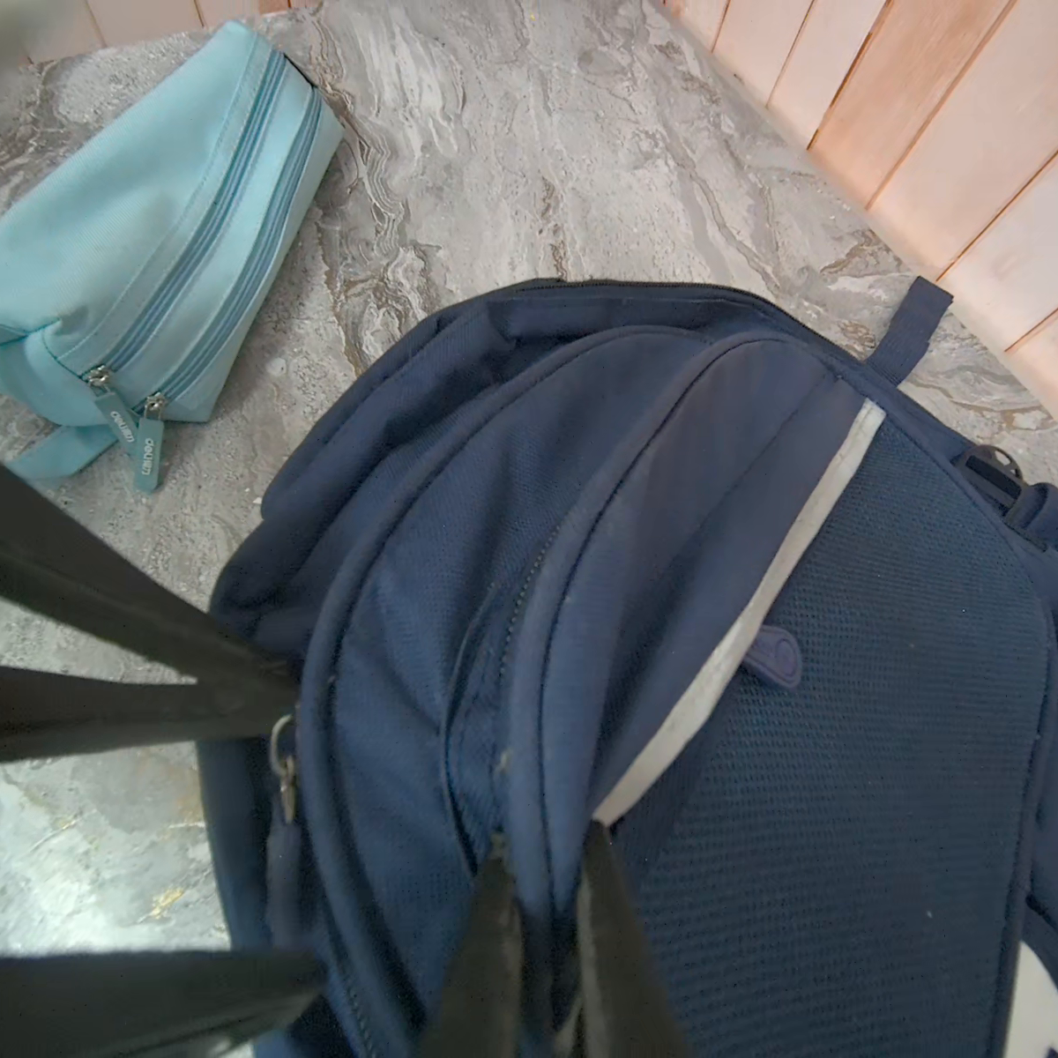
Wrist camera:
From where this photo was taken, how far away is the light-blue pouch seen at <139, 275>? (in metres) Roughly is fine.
0.25 meters
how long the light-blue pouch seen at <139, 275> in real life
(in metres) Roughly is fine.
0.22 meters
